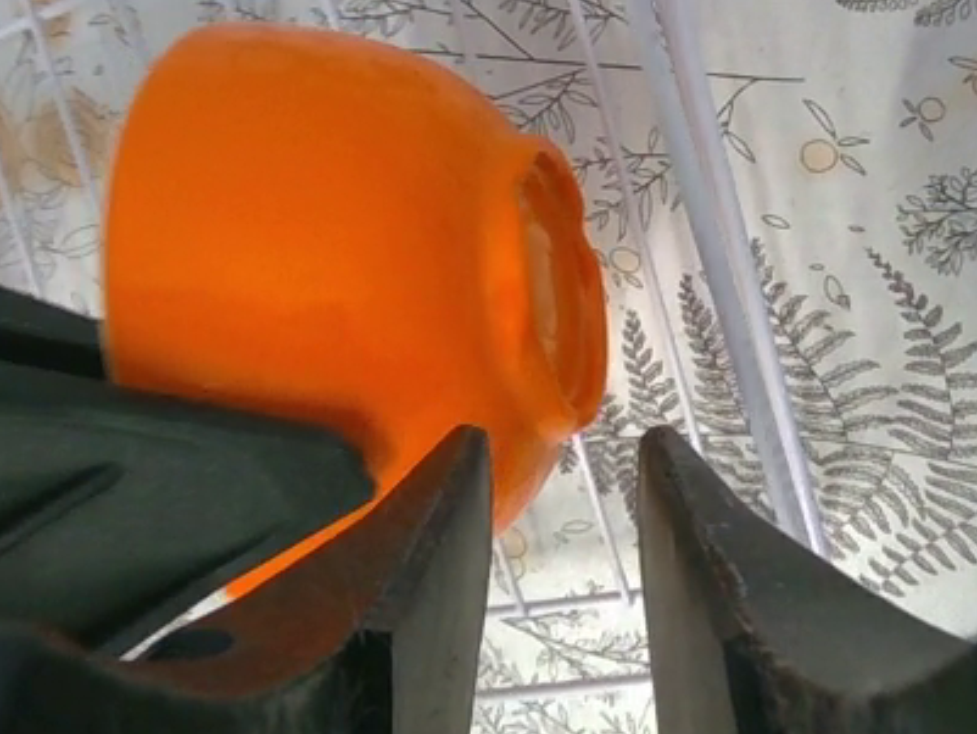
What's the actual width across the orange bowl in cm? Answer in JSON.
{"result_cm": 6.1}
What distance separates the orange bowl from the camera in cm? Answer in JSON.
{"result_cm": 15.4}
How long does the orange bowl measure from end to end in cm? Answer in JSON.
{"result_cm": 8.7}
